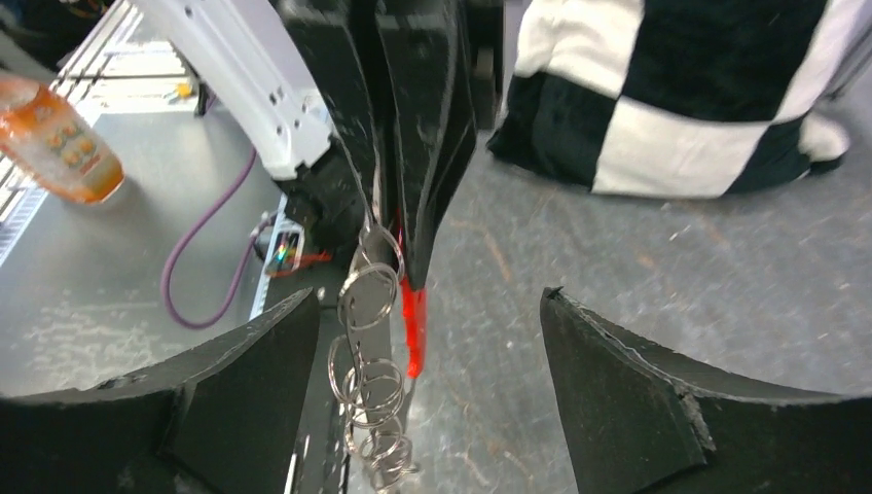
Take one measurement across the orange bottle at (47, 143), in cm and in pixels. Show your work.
True size ≈ 9.7 cm
Edge pixels: (25, 171), (75, 111)
Size in pixels = √((75 − 25)² + (171 − 111)²) = 78 px
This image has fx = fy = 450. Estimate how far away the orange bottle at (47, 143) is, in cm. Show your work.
Depth = focal length × true size ÷ size in pixels = 450 × 9.7 ÷ 78 = 56.0 cm
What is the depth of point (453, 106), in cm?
17.9
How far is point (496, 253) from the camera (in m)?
0.55
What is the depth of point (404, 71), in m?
0.14
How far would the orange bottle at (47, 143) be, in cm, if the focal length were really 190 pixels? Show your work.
Depth = focal length × true size ÷ size in pixels = 190 × 9.7 ÷ 78 = 23.6 cm
